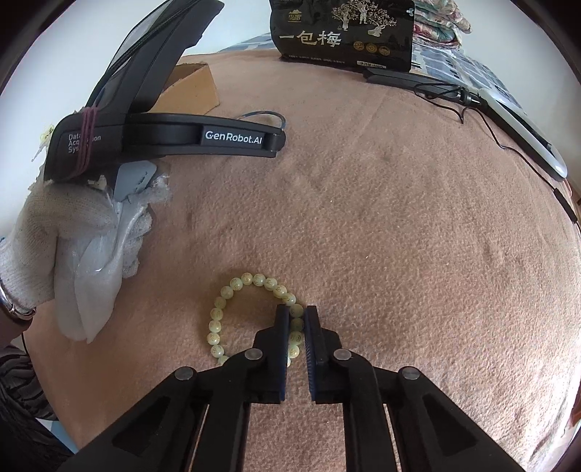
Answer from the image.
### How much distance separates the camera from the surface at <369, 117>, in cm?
19.8 cm

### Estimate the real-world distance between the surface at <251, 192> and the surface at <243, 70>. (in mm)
308 mm

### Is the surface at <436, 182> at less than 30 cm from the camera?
Yes

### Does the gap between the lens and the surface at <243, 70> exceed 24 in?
No

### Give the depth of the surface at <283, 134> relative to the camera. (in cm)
11.9 cm

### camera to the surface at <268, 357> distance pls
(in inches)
3.1 in

